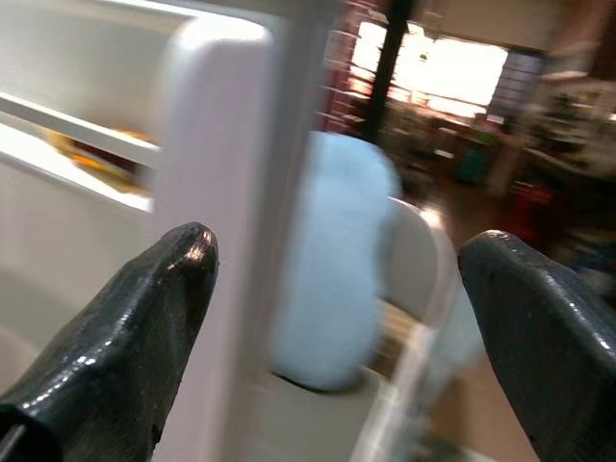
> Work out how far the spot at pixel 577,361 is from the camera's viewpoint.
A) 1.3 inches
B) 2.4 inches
B
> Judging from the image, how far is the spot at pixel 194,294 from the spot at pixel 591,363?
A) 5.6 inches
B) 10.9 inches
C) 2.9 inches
C
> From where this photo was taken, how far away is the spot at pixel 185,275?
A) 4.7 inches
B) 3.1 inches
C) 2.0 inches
B
